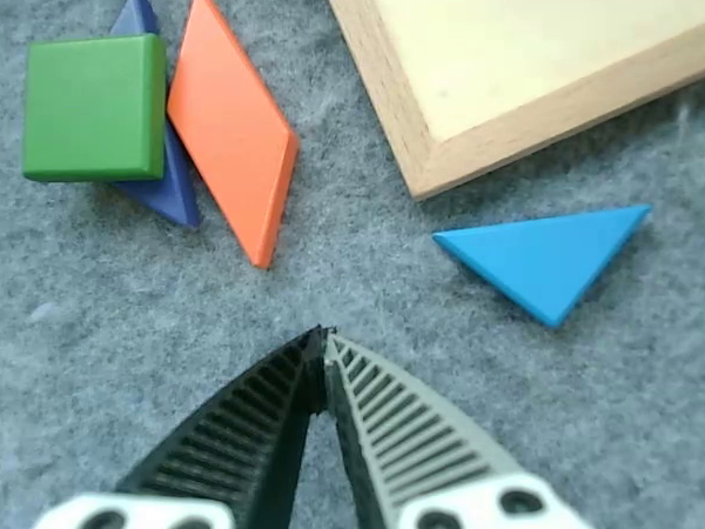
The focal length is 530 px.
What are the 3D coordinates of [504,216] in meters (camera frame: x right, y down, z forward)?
(0.035, -0.011, 0.123)

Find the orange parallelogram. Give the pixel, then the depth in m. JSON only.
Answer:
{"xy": [230, 125], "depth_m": 0.129}

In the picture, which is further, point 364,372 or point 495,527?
point 364,372

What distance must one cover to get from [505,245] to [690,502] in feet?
0.220

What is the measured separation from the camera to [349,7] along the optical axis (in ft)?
0.419

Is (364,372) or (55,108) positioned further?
(55,108)

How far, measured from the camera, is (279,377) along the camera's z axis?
4.25 inches

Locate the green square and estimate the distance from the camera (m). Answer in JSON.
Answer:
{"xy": [93, 107], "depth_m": 0.128}

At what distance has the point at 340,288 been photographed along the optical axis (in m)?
0.130

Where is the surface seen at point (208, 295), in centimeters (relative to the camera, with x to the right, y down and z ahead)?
(-3.7, 0.8, 13.7)

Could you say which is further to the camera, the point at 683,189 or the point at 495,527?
the point at 683,189

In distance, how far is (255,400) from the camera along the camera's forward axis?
100 millimetres

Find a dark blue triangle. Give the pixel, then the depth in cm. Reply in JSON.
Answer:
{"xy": [172, 189], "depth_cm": 13.2}

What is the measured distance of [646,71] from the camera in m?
0.116

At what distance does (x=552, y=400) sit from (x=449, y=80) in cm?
7.6

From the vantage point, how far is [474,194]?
0.124 metres

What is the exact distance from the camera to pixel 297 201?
133 mm

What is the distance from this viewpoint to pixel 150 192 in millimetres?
134

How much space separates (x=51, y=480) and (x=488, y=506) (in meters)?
0.125

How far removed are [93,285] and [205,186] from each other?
0.041 m
